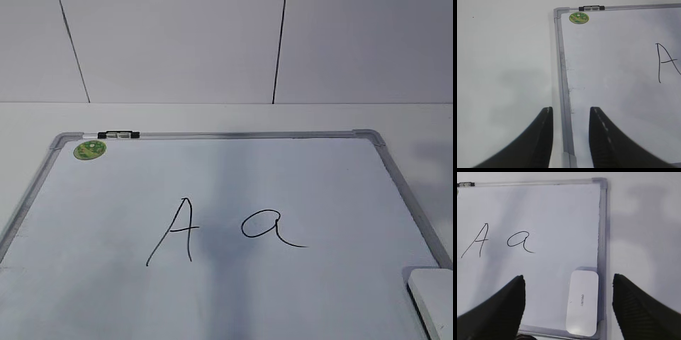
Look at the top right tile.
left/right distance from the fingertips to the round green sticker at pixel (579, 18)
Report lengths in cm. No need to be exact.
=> 3 cm right
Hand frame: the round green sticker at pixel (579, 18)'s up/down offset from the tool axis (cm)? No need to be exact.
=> 3 cm up
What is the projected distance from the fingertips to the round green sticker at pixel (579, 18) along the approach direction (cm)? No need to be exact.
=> Approx. 43 cm
